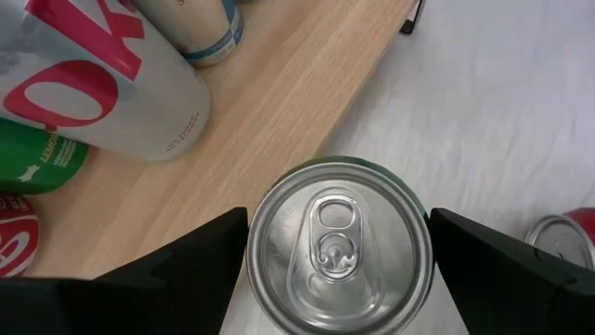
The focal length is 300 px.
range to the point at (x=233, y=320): 205mm.
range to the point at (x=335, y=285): 94mm.
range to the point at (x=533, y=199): 193mm.
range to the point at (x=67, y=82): 96mm.
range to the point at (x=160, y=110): 137mm.
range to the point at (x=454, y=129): 208mm.
